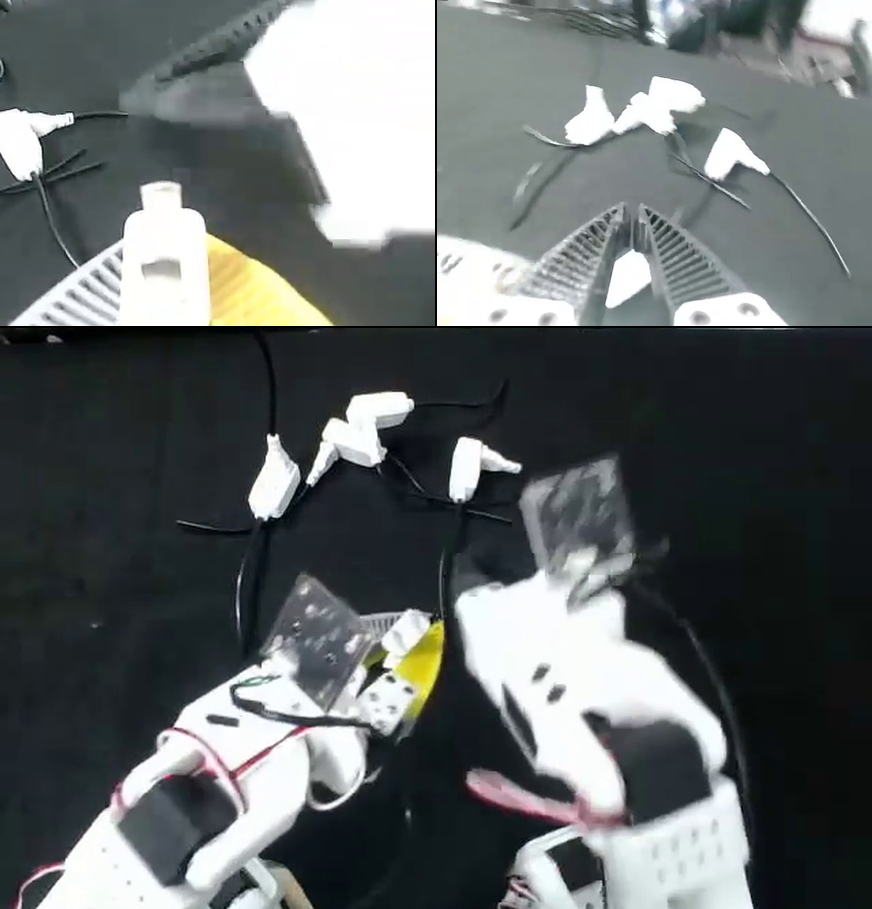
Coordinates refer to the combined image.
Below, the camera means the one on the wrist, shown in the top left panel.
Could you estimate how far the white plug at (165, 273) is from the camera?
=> Estimated at 10 centimeters.
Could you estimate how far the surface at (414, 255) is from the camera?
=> Estimated at 35 centimeters.
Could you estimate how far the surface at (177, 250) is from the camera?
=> Estimated at 10 centimeters.
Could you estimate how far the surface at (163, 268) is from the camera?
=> Estimated at 10 centimeters.
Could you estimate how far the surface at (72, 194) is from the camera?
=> Estimated at 35 centimeters.
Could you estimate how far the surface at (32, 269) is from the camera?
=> Estimated at 31 centimeters.
